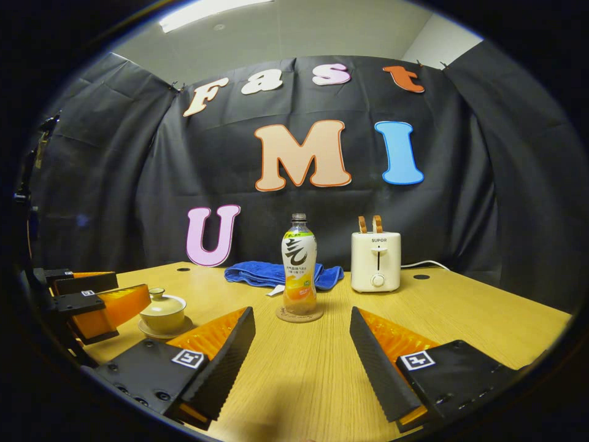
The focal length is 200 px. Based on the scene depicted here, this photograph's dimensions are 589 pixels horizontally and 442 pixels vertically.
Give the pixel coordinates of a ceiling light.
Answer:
(208, 9)

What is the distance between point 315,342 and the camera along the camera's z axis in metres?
0.27

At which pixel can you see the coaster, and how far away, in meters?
(299, 318), 0.347 meters

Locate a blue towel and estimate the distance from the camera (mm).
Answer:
(264,272), 619 mm

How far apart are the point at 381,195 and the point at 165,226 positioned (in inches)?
40.96

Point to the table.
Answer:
(465,313)

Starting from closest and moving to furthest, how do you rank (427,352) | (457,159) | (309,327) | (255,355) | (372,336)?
(427,352), (372,336), (255,355), (309,327), (457,159)

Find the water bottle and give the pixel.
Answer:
(298,265)

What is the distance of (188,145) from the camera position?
34.86 inches

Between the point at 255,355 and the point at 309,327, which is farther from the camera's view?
the point at 309,327

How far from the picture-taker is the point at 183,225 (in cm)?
88.0

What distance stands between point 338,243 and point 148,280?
75.9 cm

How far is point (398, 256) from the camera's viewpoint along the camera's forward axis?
445mm

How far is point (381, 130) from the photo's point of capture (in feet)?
2.29

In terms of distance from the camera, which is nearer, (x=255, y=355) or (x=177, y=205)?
(x=255, y=355)

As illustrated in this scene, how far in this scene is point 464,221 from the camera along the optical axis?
0.57m

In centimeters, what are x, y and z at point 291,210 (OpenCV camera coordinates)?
(-1.1, -4.5, 76.3)

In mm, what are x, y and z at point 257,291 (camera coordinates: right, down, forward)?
(-110, 230, 531)

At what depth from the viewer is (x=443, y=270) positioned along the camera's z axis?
22.38 inches

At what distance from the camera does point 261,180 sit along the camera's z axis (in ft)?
2.53

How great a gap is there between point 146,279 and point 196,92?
1296 mm

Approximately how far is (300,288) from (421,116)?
3.022ft
